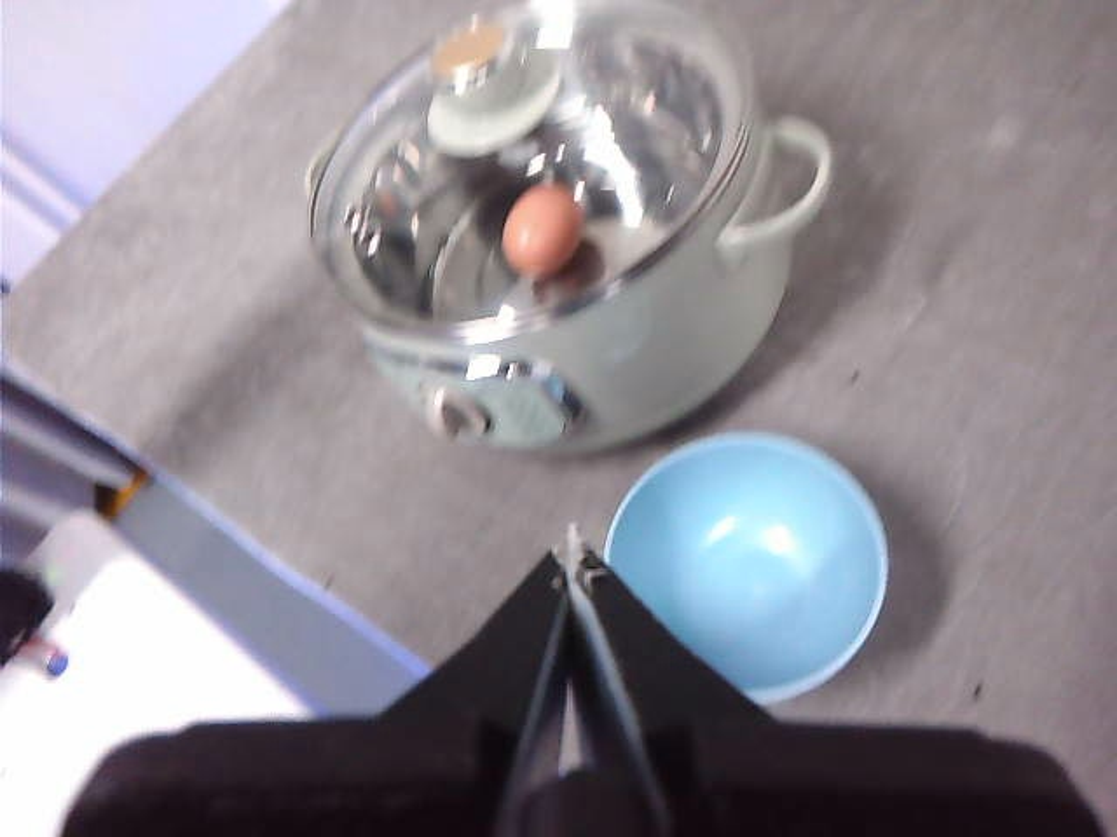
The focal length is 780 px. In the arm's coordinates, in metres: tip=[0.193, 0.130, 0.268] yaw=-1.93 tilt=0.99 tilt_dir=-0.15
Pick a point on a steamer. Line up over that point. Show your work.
Steamer: pixel (594, 349)
Going straight down, the gripper lands at: (750, 799)
Gap right in the image ≈ -0.036 m
Gap up in the image ≈ 0.170 m
Image right, in the arm's axes = (cos(yaw), sin(yaw)) = (cos(-1.93), sin(-1.93)) = (-0.352, -0.936)
Image up, in the arm's axes = (-sin(yaw), cos(yaw)) = (0.936, -0.352)
Move = gap right × image right + gap up × image up = -0.036 × (-0.352, -0.936) + 0.170 × (0.936, -0.352) = (0.172, -0.026) m
New position = tip + move = (0.193, 0.130) + (0.172, -0.026) = (0.365, 0.104) m
Distance to move = √(0.172² + (-0.026)²) = 0.174 m
Already lined up (within 0.02 m)? 0.174 ≥ 0.02, so no
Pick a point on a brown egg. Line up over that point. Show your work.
Brown egg: pixel (543, 227)
Going straight down, the gripper lands at: (750, 799)
Gap right in the image ≈ -0.070 m
Gap up in the image ≈ 0.277 m
Image right, in the arm's axes = (cos(yaw), sin(yaw)) = (cos(-1.93), sin(-1.93)) = (-0.352, -0.936)
Image up, in the arm's axes = (-sin(yaw), cos(yaw)) = (0.936, -0.352)
Move = gap right × image right + gap up × image up = -0.070 × (-0.352, -0.936) + 0.277 × (0.936, -0.352) = (0.284, -0.032) m
New position = tip + move = (0.193, 0.130) + (0.284, -0.032) = (0.477, 0.098) m
Distance to move = √(0.284² + (-0.032)²) = 0.286 m
Already lined up (within 0.02 m)? 0.286 ≥ 0.02, so no
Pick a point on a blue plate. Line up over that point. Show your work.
Blue plate: pixel (749, 562)
Going straight down, the gripper lands at: (750, 799)
Gap right in the image ≈ 0.014 m
Gap up in the image ≈ 0.102 m
Image right, in the arm's axes = (cos(yaw), sin(yaw)) = (cos(-1.93), sin(-1.93)) = (-0.352, -0.936)
Image up, in the arm's axes = (-sin(yaw), cos(yaw)) = (0.936, -0.352)
Move = gap right × image right + gap up × image up = 0.014 × (-0.352, -0.936) + 0.102 × (0.936, -0.352) = (0.091, -0.049) m
New position = tip + move = (0.193, 0.130) + (0.091, -0.049) = (0.284, 0.081) m
Distance to move = √(0.091² + (-0.049)²) = 0.103 m
Already lined up (within 0.02 m)? 0.103 ≥ 0.02, so no
